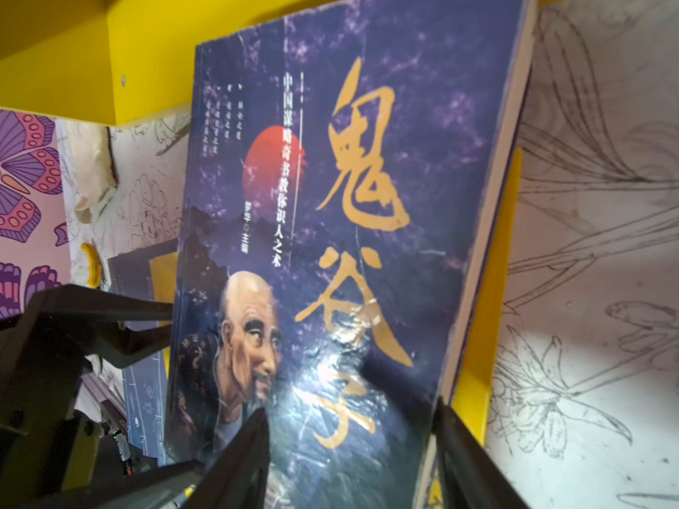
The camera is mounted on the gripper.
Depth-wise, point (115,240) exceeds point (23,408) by 255 mm.
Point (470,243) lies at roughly 80 mm from the camera.
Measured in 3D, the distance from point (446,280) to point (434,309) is 9 mm.
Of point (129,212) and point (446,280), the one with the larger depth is point (129,212).
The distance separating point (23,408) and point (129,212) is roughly 263 mm.
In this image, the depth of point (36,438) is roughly 159 mm.
